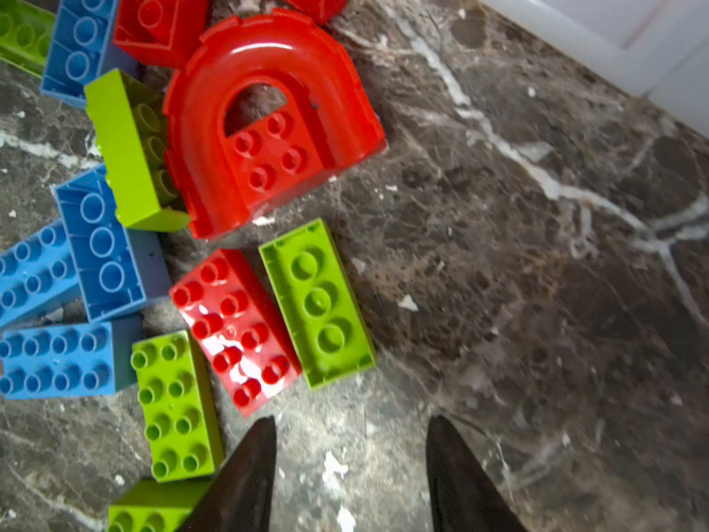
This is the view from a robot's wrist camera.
**From the image, estimate how long the studs-up red brick at (x=220, y=297) really is. I need it in meters. Number only.**
0.06

**depth from camera for the lime green brick at (x=124, y=105)
I need it in meters. Number only.**
0.15

**The studs-up red brick at (x=220, y=297) is how far from the camera? I need it in meters. Number only.**
0.15

